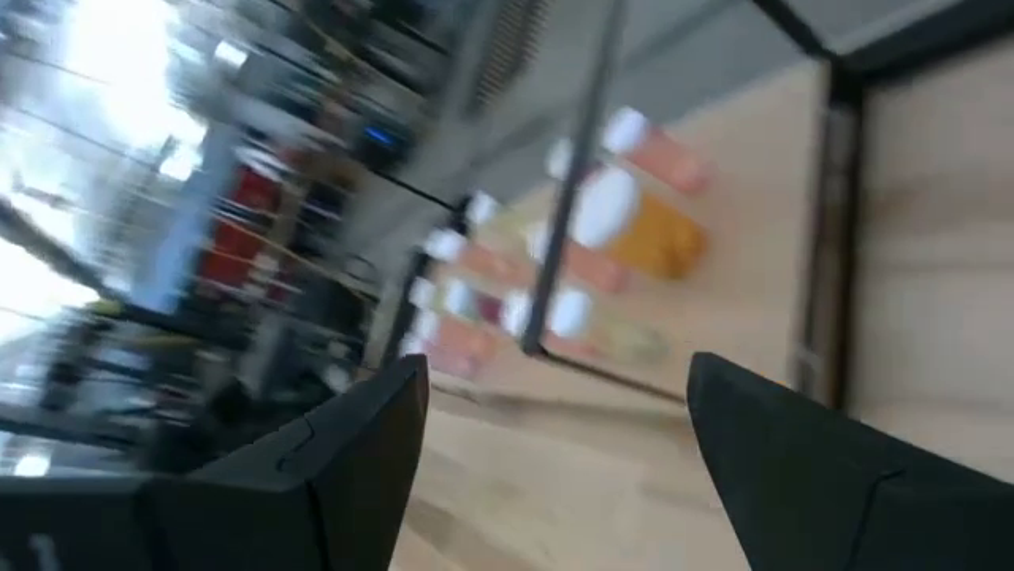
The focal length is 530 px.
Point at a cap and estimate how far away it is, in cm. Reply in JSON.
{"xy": [607, 206], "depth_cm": 24.6}
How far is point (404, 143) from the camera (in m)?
2.382
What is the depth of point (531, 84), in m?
1.671
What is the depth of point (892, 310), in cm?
23.8
